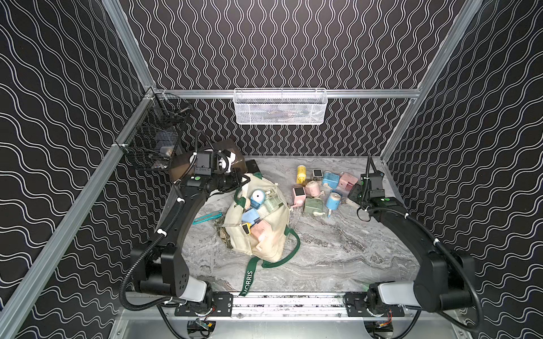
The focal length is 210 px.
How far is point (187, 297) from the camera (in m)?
0.56
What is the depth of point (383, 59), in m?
0.86
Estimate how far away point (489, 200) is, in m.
0.64
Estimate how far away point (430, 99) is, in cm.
91.1
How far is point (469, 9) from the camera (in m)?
0.70
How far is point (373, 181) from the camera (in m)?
0.67
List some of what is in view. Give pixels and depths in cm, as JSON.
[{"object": "teal utility knife", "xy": [219, 213], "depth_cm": 98.6}, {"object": "white wire basket", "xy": [309, 108], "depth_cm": 88.5}]
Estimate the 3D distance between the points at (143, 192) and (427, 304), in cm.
100.5
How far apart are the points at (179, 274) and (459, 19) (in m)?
1.17
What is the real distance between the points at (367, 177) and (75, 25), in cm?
94.7
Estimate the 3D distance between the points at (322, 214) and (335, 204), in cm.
8.0
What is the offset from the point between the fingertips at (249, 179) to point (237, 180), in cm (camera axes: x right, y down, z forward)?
-3.0, 0.4, -10.7
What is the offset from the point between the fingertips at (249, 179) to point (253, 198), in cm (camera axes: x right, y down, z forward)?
0.6, 8.2, 10.0
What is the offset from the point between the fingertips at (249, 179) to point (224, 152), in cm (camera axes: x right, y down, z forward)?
-8.4, -9.6, -5.8
